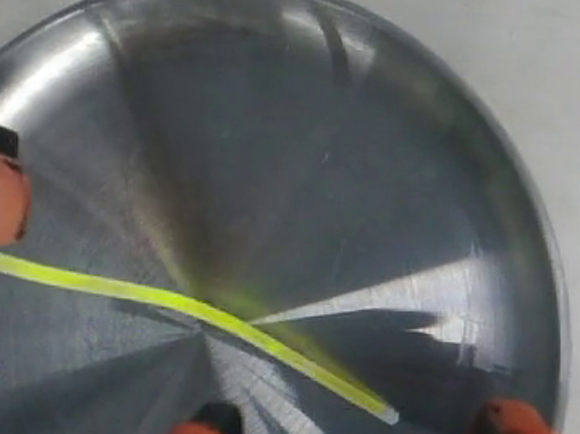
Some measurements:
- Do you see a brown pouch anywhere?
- No
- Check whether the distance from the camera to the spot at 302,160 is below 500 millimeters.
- Yes
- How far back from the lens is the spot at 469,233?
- Approximately 268 millimeters
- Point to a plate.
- 498,187
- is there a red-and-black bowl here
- No
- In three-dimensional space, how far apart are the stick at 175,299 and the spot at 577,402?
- Approximately 146 millimeters
